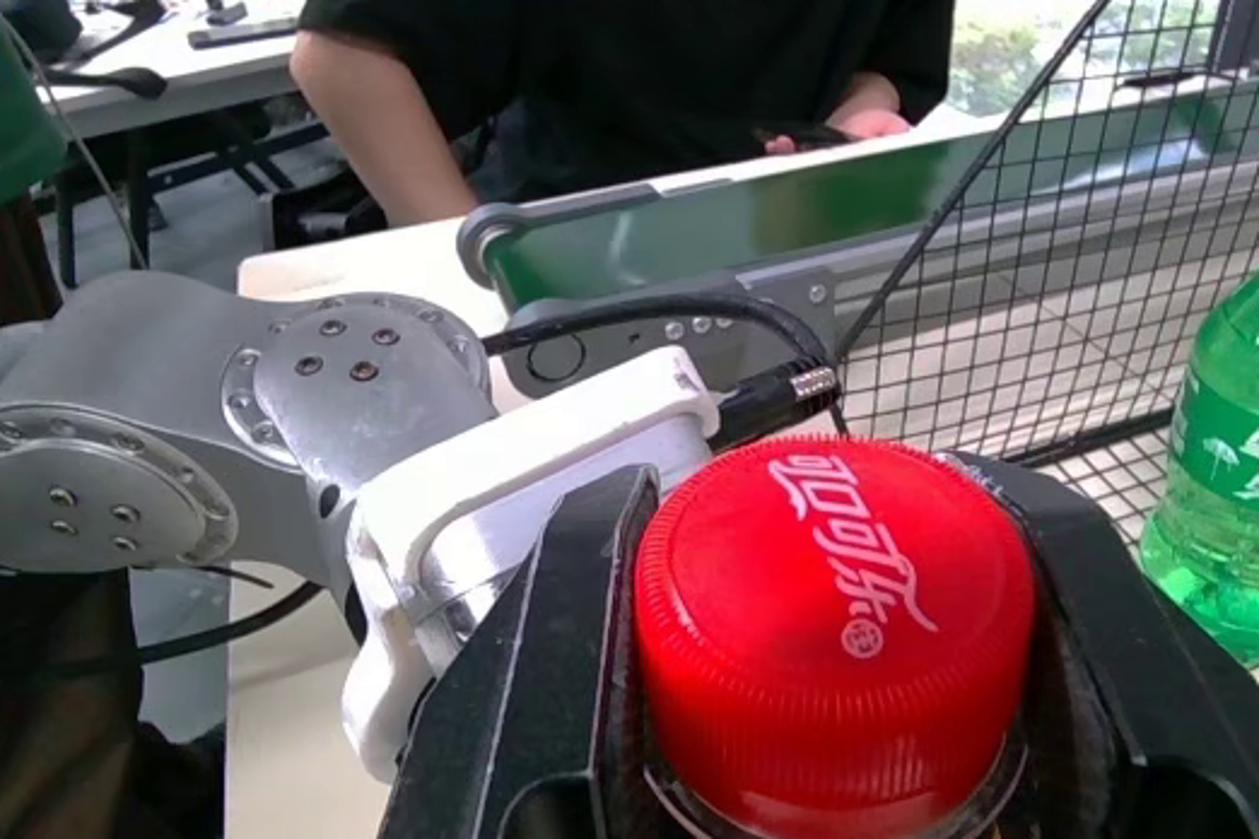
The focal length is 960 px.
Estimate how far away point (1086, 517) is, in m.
0.08
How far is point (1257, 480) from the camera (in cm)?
25.8
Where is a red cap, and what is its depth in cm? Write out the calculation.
Location: (835, 591)
Edges: (640, 643), (1026, 643)
Size in pixels = 1026 - 640 = 386 px
Real size ≈ 2.7 cm
Distance from the camera = focal length · real size / size in pixels = 960 · 2.7 / 386 = 6.7 cm
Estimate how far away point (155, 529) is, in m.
0.21
